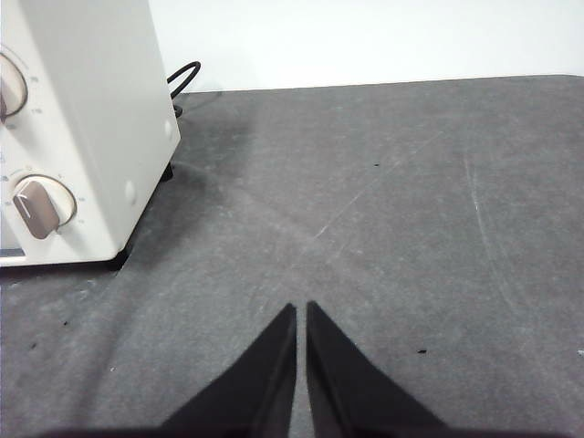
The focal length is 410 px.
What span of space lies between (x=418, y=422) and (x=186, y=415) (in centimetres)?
3.8

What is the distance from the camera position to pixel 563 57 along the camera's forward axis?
0.647 m

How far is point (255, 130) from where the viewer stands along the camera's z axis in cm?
53.9

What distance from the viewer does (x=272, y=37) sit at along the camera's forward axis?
0.634 meters

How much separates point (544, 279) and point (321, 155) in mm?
257

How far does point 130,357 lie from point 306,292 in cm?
11.9

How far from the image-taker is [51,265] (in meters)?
0.327

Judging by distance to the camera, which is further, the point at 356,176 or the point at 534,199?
the point at 356,176

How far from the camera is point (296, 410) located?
21.7 centimetres

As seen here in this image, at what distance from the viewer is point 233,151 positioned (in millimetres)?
489

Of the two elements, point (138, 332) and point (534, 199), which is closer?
point (138, 332)

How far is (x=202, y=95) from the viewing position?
66.6 centimetres

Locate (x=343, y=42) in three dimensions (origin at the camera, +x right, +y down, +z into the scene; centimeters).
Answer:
(6.8, -27.1, 63.8)

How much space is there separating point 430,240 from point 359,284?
77 mm

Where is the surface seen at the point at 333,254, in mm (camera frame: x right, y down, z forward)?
(27, 29, 322)

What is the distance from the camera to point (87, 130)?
0.255 m

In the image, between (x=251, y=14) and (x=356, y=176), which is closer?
(x=356, y=176)

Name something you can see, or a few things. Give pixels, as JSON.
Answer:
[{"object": "black power cord", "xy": [188, 79]}]
